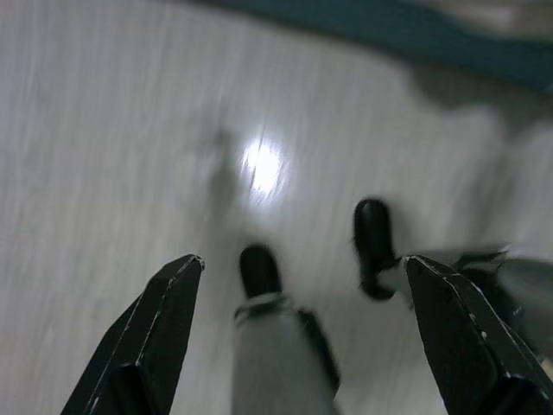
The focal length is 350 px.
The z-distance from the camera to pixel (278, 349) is 25.8 cm.
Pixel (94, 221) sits 59.8 cm from the camera.
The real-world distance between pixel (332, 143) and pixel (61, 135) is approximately 45.6 cm.
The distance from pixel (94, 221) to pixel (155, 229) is 10.3 cm.
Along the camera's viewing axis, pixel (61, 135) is 58.2 cm out.
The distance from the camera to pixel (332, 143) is 61.9 cm.
